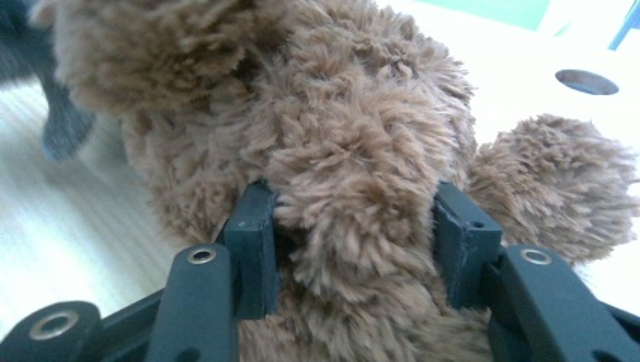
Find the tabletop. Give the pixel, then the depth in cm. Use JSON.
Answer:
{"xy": [587, 82], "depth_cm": 29.0}

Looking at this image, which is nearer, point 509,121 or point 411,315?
point 411,315

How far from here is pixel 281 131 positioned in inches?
3.41

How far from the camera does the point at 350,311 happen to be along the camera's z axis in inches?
3.19

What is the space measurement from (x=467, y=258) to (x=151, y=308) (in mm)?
65

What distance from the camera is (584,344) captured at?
47mm

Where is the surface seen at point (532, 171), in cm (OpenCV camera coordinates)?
(7.1, -0.3, 10.9)

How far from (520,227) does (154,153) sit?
0.12 m

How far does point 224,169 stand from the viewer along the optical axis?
0.10 metres

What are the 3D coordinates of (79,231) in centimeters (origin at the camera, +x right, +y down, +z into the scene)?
(-12.9, 2.7, 17.5)

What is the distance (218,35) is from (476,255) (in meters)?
0.08

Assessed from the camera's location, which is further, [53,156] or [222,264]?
[53,156]

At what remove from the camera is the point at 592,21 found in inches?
73.79

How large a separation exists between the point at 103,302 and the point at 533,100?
1.060 feet

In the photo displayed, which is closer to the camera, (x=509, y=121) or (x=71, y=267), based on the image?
(x=71, y=267)

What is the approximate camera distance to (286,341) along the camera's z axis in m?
0.09

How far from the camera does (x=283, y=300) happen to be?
0.08m

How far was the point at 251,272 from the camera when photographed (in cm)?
7.0
